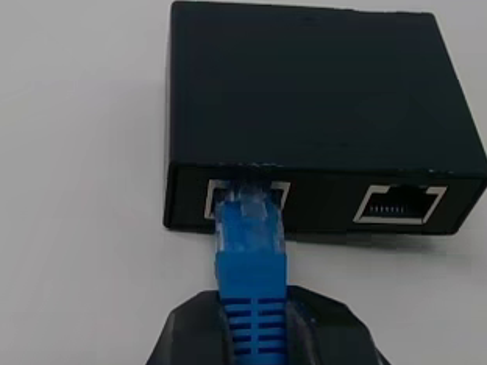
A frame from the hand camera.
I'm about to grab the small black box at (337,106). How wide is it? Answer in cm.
Around 5.5cm
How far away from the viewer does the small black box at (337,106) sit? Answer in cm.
Around 11.2cm
